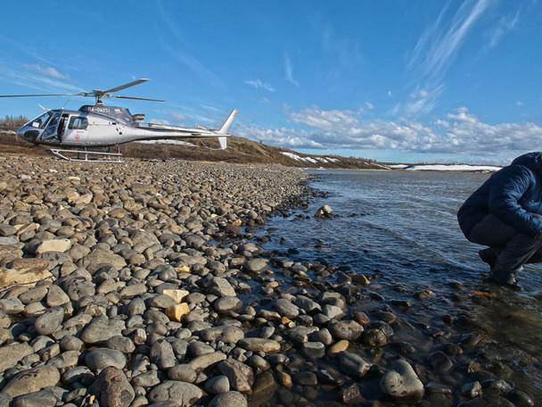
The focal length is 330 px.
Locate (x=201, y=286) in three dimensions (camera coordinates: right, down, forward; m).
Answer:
(-0.87, 1.05, 4.28)

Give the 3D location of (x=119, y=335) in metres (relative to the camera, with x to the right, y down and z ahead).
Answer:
(-1.33, 1.17, 3.05)

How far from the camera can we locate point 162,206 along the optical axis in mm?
8149

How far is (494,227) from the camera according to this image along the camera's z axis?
4129 mm

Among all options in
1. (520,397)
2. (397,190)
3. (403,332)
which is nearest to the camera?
(520,397)

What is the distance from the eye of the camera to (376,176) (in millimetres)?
57676

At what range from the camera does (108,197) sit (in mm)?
8025

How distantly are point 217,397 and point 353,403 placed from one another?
964mm

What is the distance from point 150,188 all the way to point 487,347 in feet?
29.5

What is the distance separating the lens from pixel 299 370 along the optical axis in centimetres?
268

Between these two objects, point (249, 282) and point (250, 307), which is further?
point (249, 282)

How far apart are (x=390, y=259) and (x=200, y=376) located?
4183 mm

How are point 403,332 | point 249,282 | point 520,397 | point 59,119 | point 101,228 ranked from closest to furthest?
point 520,397
point 403,332
point 249,282
point 101,228
point 59,119

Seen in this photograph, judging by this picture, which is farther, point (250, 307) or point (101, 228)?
point (101, 228)

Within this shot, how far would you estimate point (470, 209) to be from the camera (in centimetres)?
442

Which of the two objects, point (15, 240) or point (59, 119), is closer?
point (15, 240)

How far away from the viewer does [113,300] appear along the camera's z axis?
145 inches

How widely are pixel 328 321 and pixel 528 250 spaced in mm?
2840

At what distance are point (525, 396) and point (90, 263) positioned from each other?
477 centimetres

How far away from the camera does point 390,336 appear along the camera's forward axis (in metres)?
3.18

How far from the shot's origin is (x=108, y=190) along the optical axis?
8.86m

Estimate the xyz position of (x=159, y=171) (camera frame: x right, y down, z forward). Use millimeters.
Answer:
(-5531, -1582, 17033)

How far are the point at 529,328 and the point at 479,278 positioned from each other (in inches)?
60.4
